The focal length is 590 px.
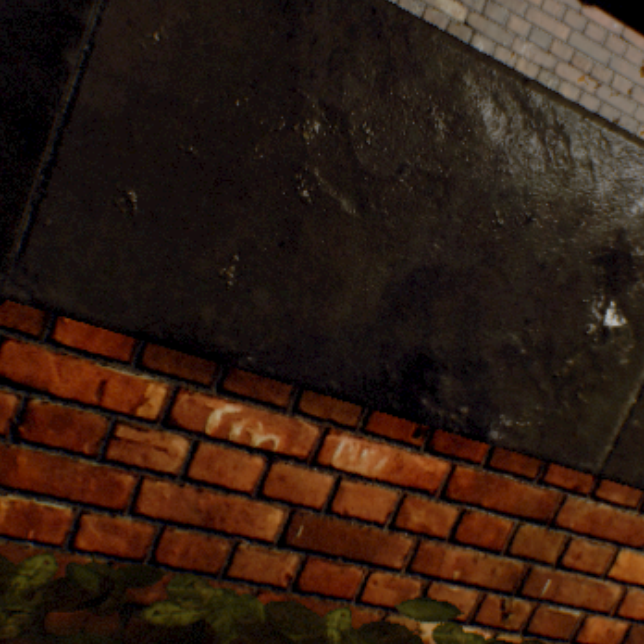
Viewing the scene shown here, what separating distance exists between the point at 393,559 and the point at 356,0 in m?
1.16

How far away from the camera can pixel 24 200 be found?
3.10 feet

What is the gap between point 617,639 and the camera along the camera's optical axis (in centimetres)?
158

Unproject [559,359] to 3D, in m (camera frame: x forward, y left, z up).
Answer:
(1.22, -0.51, -0.08)

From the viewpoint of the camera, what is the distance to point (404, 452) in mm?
1300

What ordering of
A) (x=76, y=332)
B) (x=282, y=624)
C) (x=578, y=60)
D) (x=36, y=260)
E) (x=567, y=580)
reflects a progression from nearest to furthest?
(x=36, y=260) → (x=76, y=332) → (x=282, y=624) → (x=567, y=580) → (x=578, y=60)

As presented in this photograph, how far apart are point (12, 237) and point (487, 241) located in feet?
2.69

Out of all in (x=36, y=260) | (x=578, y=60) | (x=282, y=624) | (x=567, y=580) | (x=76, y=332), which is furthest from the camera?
(x=578, y=60)

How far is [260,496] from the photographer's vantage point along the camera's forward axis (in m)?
1.27

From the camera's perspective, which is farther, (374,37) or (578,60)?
(578,60)

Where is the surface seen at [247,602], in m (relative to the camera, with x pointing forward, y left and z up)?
(1.32, 0.15, -0.60)

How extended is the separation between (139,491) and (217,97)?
768 mm

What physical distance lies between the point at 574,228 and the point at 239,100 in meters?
0.69

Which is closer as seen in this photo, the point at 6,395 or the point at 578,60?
the point at 6,395

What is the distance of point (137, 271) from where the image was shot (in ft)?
3.38

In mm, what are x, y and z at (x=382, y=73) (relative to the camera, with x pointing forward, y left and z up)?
(996, -107, 433)

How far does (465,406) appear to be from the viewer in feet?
3.99

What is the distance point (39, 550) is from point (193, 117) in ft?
2.89

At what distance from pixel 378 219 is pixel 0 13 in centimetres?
65

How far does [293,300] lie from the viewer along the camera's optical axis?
109 cm

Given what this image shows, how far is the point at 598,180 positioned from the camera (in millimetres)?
1121

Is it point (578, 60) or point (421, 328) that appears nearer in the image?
point (421, 328)

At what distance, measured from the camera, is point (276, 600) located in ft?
4.40
